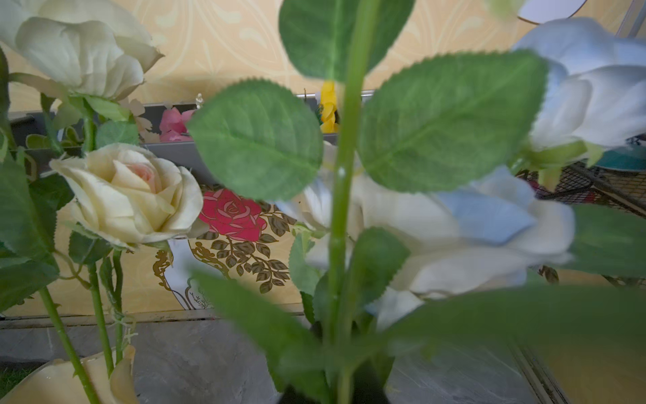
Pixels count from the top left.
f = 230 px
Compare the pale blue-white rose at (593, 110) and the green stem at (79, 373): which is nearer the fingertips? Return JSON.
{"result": "pale blue-white rose"}
